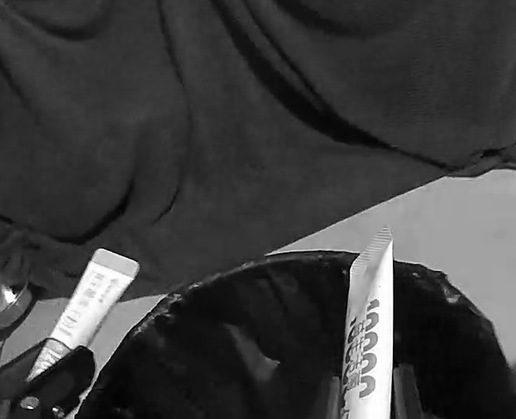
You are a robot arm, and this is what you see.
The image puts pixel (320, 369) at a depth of 0.3 m.
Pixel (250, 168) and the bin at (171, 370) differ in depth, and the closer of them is the bin at (171, 370).
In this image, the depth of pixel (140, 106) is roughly 1.3 m.
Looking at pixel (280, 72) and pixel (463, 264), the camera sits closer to pixel (463, 264).
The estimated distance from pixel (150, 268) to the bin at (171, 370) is 0.9 m.
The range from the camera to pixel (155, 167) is 1.3 m.
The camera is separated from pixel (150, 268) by 1.2 m.
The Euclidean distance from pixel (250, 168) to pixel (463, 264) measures 0.7 m.
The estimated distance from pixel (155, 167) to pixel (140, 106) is 0.2 m.
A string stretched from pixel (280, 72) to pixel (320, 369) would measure 1.1 m.
